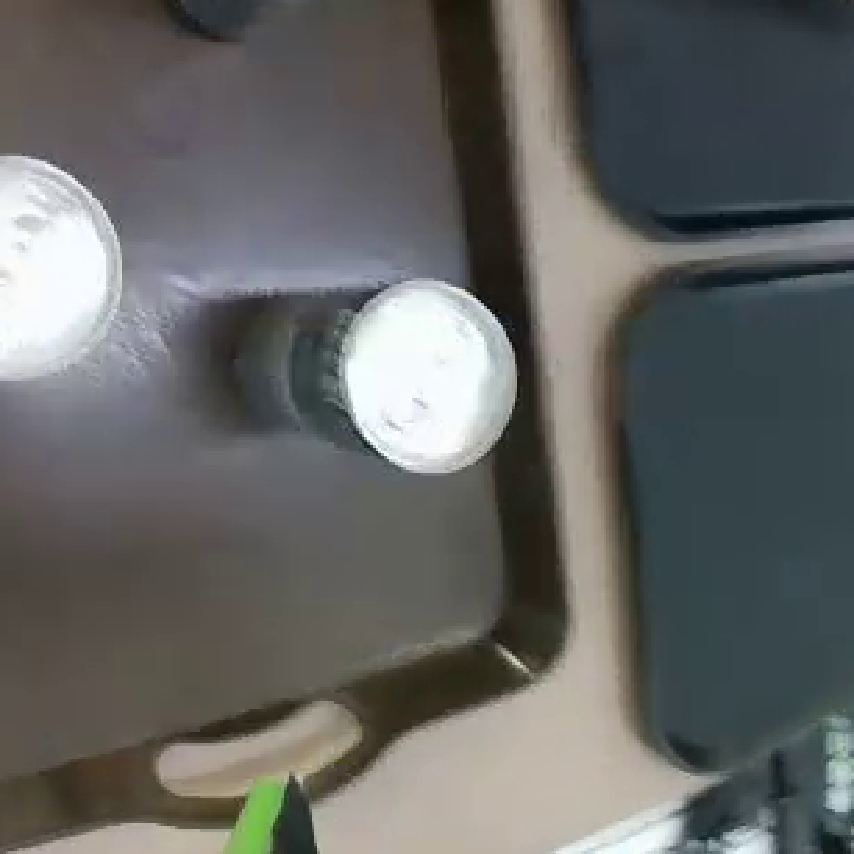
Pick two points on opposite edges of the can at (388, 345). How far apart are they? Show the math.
Physical span ≈ 4.7 cm
Opposite edges: (352, 445), (411, 283)
Span in the image = √((411 - 352)² + (445 - 283)²) = 172 px
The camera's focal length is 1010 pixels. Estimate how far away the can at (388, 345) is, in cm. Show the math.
Distance from the camera = focal length · physical span / span in the image = 1010 · 4.7 / 172 = 27.6 cm
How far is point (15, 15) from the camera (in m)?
0.304
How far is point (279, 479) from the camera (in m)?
0.385
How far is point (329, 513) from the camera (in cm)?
39.7
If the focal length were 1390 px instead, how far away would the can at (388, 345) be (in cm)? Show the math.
Distance from the camera = focal length · physical span / span in the image = 1390 · 4.7 / 172 = 38.0 cm
